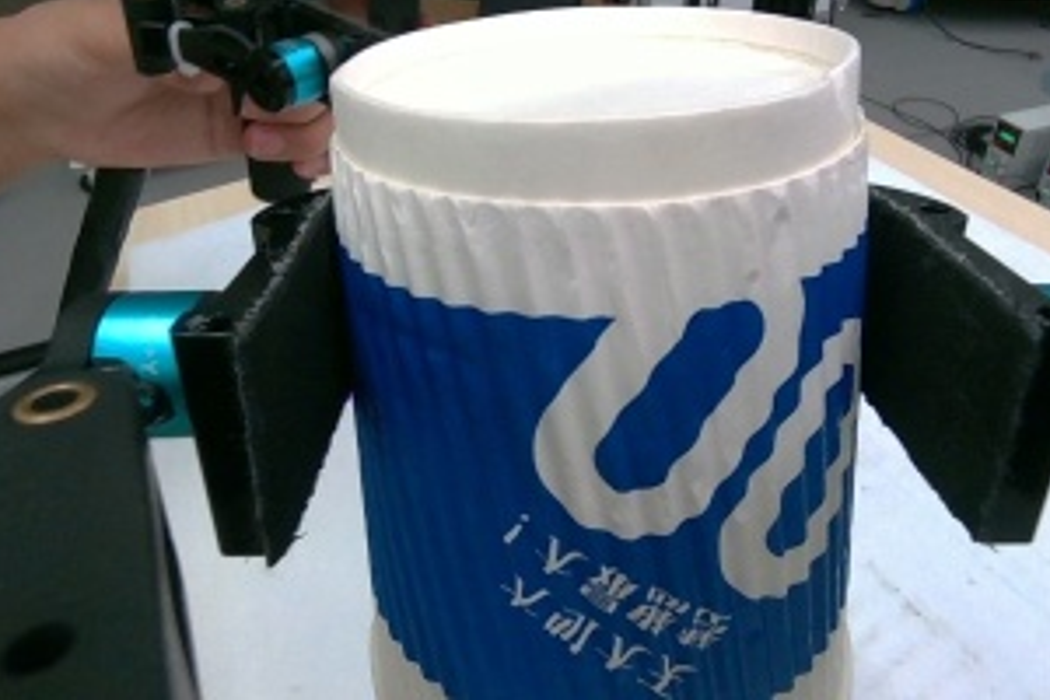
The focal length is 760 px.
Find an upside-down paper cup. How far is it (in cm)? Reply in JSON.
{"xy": [593, 369], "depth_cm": 7.2}
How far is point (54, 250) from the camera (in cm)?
169.0
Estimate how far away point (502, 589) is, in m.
0.081
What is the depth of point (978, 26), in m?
2.562
